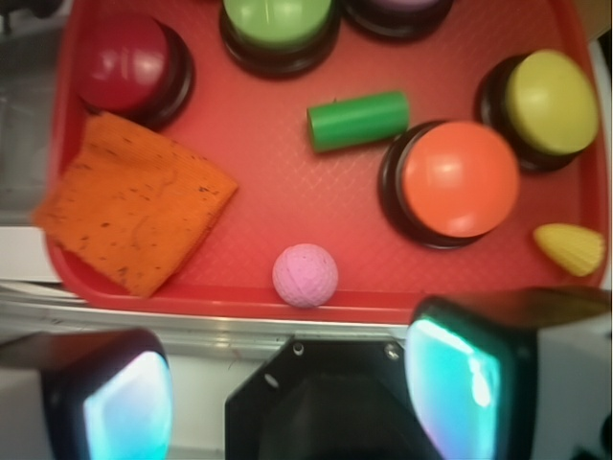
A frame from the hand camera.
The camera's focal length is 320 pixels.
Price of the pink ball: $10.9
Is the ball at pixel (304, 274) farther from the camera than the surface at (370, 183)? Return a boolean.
false

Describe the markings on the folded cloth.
Scattered dark flecks

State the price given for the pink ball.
The pink ball is priced at $10.9.

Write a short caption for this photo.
Colourful buttons and objects in a red tray

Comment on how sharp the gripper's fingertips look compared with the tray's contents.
The fingertips look blurry, while the things in the tray are sharper.

